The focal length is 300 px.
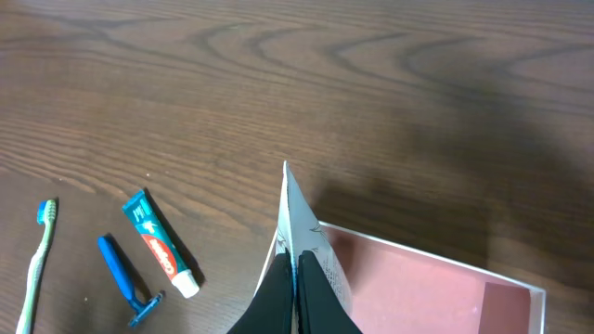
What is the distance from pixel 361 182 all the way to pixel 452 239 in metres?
0.107

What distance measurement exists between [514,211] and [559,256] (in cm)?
5.2

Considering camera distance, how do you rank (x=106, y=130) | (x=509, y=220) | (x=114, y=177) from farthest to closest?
(x=106, y=130), (x=114, y=177), (x=509, y=220)

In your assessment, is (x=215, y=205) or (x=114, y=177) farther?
(x=114, y=177)

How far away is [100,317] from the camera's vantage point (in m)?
0.340

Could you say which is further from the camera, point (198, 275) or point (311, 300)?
point (198, 275)

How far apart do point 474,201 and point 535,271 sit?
0.080 m

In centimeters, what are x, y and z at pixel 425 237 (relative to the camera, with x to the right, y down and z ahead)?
(13.4, 7.3, 30.6)

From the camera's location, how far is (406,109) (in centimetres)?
35.2

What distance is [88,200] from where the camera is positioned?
15.39 inches

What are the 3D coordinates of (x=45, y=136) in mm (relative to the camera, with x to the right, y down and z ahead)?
(-364, -42, 437)

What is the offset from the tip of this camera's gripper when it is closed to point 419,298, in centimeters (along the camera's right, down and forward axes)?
(12.1, 9.3, 19.3)

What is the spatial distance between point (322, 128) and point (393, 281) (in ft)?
0.604

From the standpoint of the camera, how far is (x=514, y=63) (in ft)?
1.134

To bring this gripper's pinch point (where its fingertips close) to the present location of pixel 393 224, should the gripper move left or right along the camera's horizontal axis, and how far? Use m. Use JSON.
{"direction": "right", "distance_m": 0.104}

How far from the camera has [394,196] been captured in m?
0.324

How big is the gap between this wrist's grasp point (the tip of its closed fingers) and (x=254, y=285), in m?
0.249

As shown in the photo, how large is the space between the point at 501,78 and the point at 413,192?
171 millimetres

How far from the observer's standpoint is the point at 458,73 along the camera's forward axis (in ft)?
1.161

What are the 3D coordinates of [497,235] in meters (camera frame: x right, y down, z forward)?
(0.201, 0.069, 0.295)

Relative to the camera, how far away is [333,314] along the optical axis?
59 millimetres

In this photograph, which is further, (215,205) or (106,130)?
(106,130)

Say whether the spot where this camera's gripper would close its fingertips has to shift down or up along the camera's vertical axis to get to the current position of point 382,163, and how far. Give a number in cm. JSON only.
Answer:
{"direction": "up", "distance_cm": 3.7}

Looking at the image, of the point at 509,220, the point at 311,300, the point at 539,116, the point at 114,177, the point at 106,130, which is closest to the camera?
the point at 311,300

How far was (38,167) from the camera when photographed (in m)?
0.422

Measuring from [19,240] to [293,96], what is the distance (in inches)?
15.90

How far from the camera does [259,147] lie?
371mm
